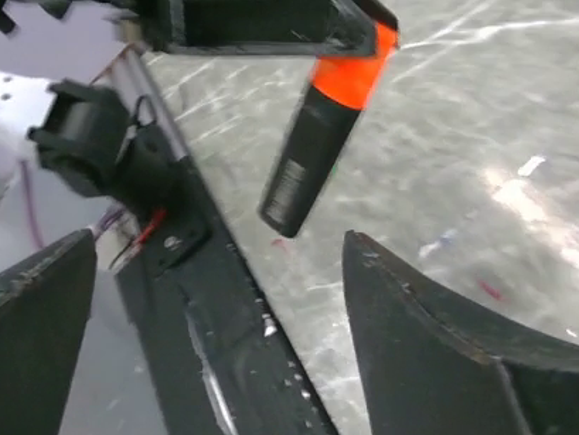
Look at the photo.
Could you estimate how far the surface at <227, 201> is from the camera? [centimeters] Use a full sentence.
The surface at <227, 201> sits 51.7 cm from the camera.
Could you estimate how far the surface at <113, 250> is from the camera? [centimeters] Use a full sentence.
The surface at <113, 250> sits 57.1 cm from the camera.
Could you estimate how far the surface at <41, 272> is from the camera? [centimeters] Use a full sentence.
The surface at <41, 272> sits 10.9 cm from the camera.
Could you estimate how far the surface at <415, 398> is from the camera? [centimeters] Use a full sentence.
The surface at <415, 398> sits 9.6 cm from the camera.
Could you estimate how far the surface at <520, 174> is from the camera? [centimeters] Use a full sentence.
The surface at <520, 174> sits 37.5 cm from the camera.
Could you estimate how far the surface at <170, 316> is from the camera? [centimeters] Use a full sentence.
The surface at <170, 316> sits 48.5 cm from the camera.
